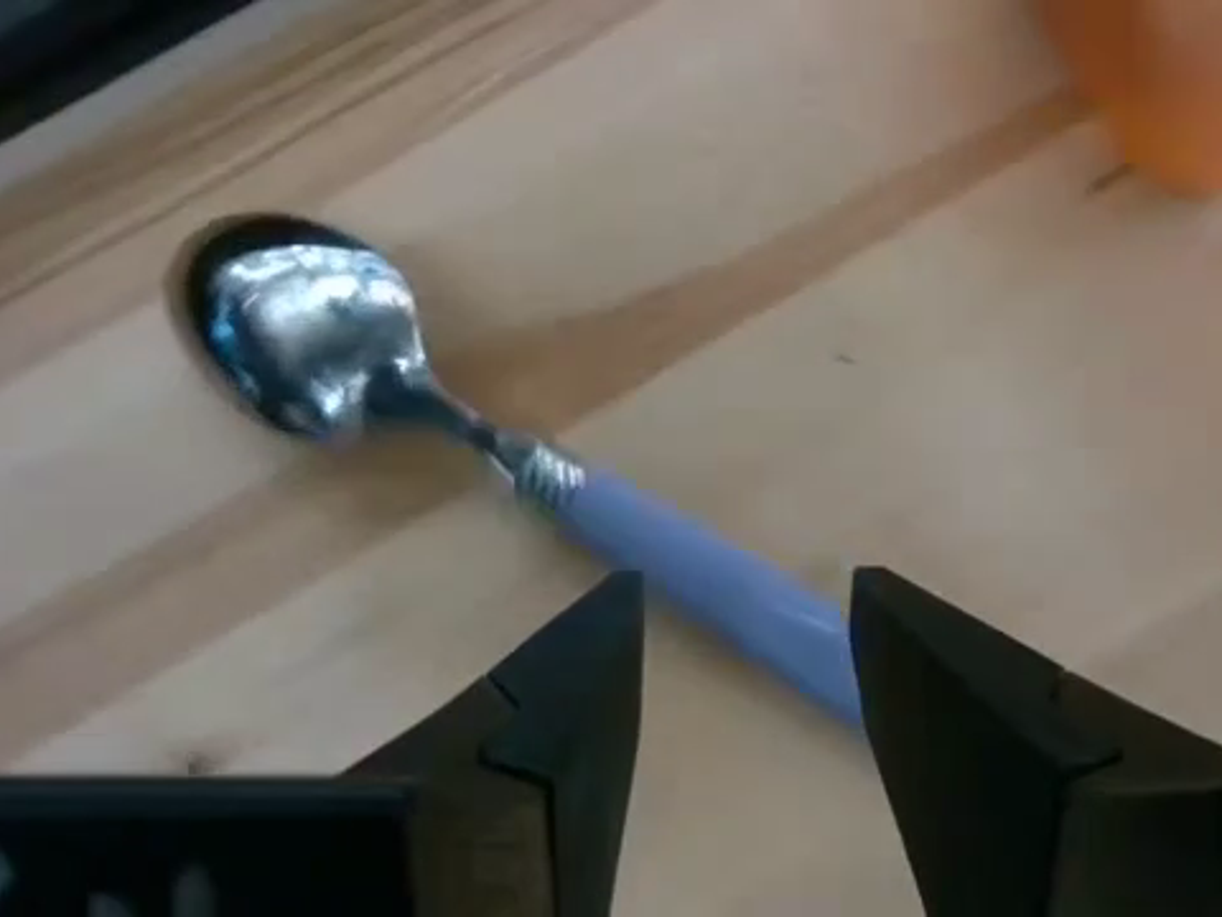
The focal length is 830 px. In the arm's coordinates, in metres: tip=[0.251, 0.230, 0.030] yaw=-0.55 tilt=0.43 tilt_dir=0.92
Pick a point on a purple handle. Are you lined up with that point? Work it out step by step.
Purple handle: pixel (678, 561)
Where the gripper would land: (733, 592)
Error right in the image ≈ -0.009 m
Error up in the image ≈ 0.006 m
Image right, in the arm's axes = (cos(yaw), sin(yaw)) = (cos(-0.55), sin(-0.55)) = (0.853, -0.523)
Image up, in the arm's axes = (-sin(yaw), cos(yaw)) = (0.523, 0.853)
Move = error right · image right + error up · image up = -0.009 · (0.853, -0.523) + 0.006 · (0.523, 0.853) = (-0.005, 0.010) m
New position = tip + move = (0.251, 0.230) + (-0.005, 0.010) = (0.246, 0.240) m
Length of the move = √((-0.005)² + 0.010²) = 0.011 m
Lined up (within 0.02 m)? 0.011 < 0.02, so yes
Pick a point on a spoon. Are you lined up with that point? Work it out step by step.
Spoon: pixel (309, 317)
Where the gripper would land: (733, 592)
Error right in the image ≈ -0.070 m
Error up in the image ≈ 0.046 m
Image right, in the arm's axes = (cos(yaw), sin(yaw)) = (cos(-0.55), sin(-0.55)) = (0.853, -0.523)
Image up, in the arm's axes = (-sin(yaw), cos(yaw)) = (0.523, 0.853)
Move = error right · image right + error up · image up = -0.070 · (0.853, -0.523) + 0.046 · (0.523, 0.853) = (-0.036, 0.076) m
New position = tip + move = (0.251, 0.230) + (-0.036, 0.076) = (0.215, 0.306) m
Length of the move = √((-0.036)² + 0.076²) = 0.084 m
Lined up (within 0.02 m)? 0.084 ≥ 0.02, so no
